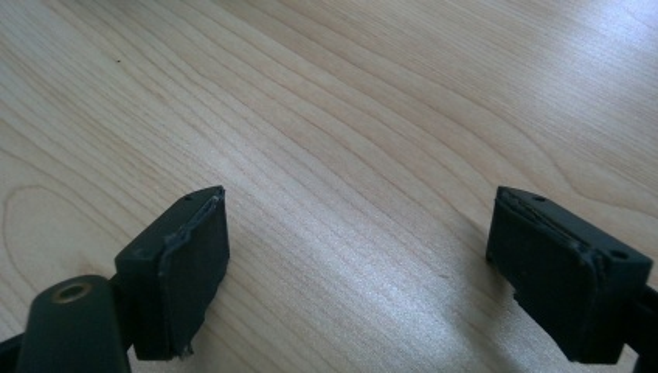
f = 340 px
**Question:** Hey, which is nearer the camera, the spot at pixel (399, 151) or the spot at pixel (610, 353)?
**Answer:** The spot at pixel (610, 353), by the look of it.

**Question:** More than 7cm between the camera and the spot at pixel (132, 117)? Return a boolean.
**Answer:** true

**Question:** Is the spot at pixel (633, 129) more distant from the camera than 28cm? Return a boolean.
**Answer:** false

**Question:** I'm wondering how far the spot at pixel (633, 129) is from the spot at pixel (205, 148). Use cm.
**Answer:** About 15.9cm.

**Question:** Tell me the distance from the viewpoint to the spot at pixel (478, 27). Use cm.
**Answer:** It's roughly 15.4cm from the lens.

**Question:** What is the true 3D distance from the spot at pixel (132, 117) to the spot at pixel (399, 151), in cm?
**Answer:** Looks like 10.3cm.

**Question:** Would you say the spot at pixel (525, 69) lies more than 6cm from where the camera is? Return a boolean.
**Answer:** true

**Question:** So how far away from us is the spot at pixel (205, 148) in this picture, in cm?
**Answer:** Looks like 12.2cm.

